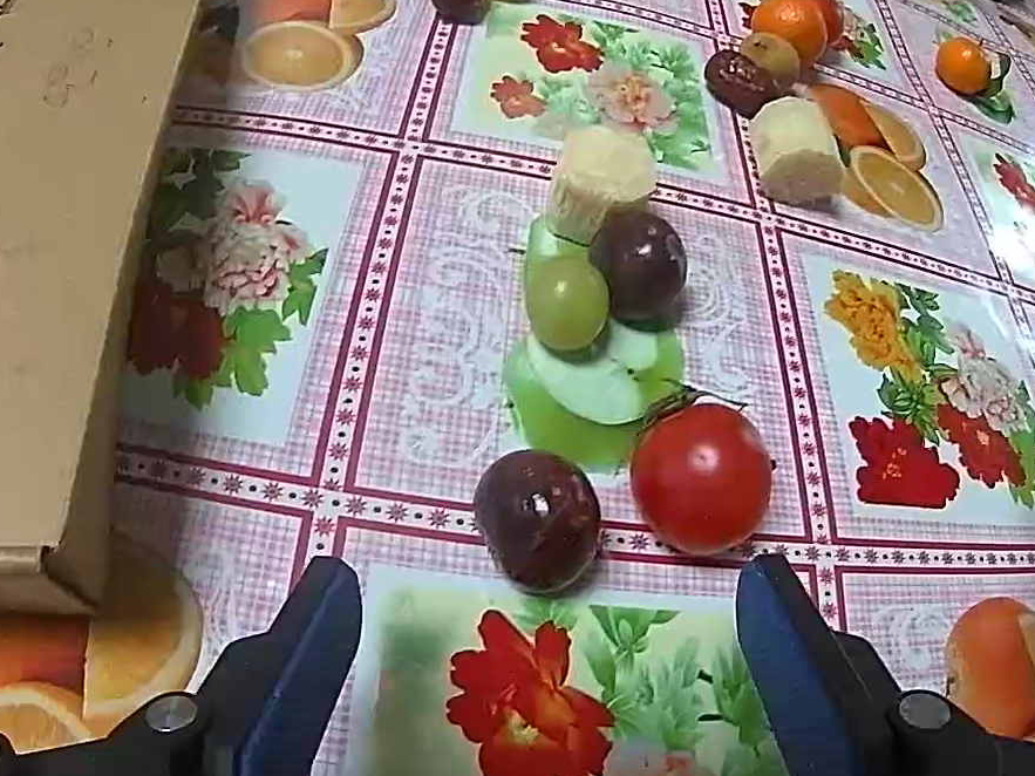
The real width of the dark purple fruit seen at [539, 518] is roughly 2.4 cm.
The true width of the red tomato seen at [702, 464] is 3.1 cm.
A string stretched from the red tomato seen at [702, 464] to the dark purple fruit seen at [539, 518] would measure 3.7 cm.
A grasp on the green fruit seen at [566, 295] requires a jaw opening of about 2.1 cm.
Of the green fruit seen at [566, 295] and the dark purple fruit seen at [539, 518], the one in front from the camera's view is the dark purple fruit.
